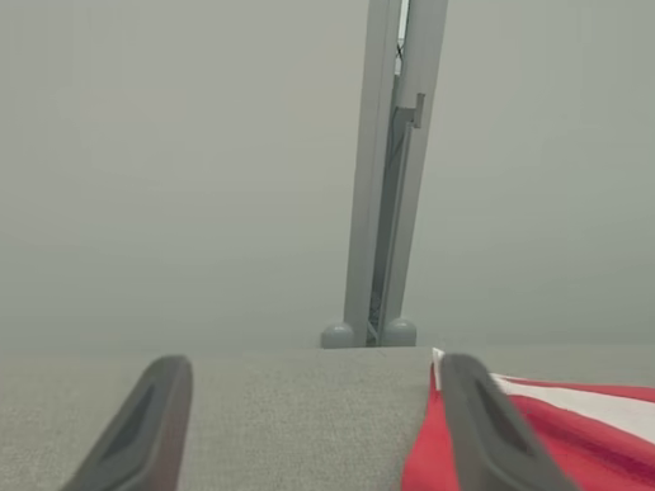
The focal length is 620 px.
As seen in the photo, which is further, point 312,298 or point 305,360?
point 312,298

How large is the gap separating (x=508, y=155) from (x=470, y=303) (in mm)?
181

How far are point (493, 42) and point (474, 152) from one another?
110 mm

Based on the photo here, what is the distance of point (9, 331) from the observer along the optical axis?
2.250ft

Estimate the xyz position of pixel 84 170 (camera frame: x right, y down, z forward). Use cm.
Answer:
(-24.2, -7.3, 63.5)

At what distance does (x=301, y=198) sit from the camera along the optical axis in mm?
675

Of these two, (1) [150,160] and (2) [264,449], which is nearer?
(2) [264,449]

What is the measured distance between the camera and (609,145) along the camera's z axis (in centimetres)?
69.8

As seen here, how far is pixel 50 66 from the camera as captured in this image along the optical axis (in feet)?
1.964

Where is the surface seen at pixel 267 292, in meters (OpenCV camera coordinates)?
(-0.068, 0.055, 0.708)

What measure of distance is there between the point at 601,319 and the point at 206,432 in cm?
60.5

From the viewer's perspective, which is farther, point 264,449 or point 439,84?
point 439,84

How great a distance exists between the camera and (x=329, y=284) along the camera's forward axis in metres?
0.717

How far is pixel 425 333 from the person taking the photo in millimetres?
767

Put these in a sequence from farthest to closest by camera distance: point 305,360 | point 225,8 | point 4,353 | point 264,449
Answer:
point 4,353, point 225,8, point 305,360, point 264,449

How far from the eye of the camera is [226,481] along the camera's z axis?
297 millimetres

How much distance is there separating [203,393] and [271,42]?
371mm

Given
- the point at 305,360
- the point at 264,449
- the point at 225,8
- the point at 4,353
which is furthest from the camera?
the point at 4,353

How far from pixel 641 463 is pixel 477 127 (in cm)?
45.2

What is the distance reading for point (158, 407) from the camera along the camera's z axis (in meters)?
0.090

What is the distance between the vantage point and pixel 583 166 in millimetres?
706

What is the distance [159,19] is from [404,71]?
0.240m

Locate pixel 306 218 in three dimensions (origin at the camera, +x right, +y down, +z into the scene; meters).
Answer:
(-0.022, -0.027, 0.684)
